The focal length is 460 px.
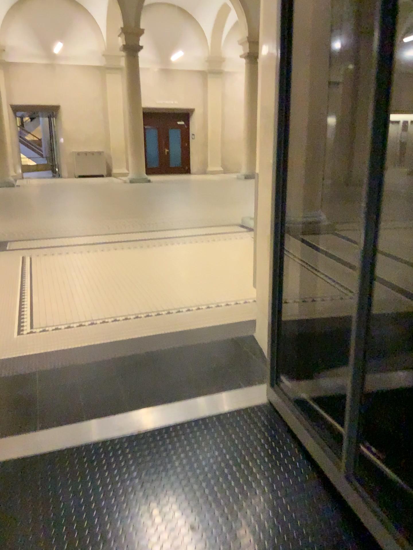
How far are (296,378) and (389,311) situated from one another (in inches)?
28.8

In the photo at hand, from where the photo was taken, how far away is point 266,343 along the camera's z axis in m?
2.53

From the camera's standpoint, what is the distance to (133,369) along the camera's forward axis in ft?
8.43

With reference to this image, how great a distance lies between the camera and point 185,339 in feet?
9.92

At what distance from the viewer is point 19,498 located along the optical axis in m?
1.63

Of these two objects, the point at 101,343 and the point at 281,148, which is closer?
the point at 281,148

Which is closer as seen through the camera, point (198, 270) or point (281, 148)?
point (281, 148)

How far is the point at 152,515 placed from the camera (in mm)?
1575

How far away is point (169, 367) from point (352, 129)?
1.60m

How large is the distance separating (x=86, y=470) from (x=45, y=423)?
15.6 inches

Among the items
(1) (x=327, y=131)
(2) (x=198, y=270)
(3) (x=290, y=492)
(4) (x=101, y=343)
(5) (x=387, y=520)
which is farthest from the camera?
(2) (x=198, y=270)

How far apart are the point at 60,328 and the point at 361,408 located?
224cm

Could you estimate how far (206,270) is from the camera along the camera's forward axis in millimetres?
4578

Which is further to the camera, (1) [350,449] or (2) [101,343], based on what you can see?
(2) [101,343]

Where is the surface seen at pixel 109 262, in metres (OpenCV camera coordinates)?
(-1.05, -0.07, 4.99)

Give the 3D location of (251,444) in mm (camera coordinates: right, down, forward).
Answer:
(195, 745, 1938)

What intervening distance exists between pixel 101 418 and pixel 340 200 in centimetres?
140

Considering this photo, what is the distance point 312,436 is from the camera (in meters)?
1.82

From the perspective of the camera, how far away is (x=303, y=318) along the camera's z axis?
2.01 m

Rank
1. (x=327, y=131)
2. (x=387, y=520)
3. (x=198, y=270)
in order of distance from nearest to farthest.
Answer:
(x=387, y=520) → (x=327, y=131) → (x=198, y=270)

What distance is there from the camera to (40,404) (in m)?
2.21

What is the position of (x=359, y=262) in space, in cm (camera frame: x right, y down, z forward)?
(54, -2, 160)

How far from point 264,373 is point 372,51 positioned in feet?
5.33
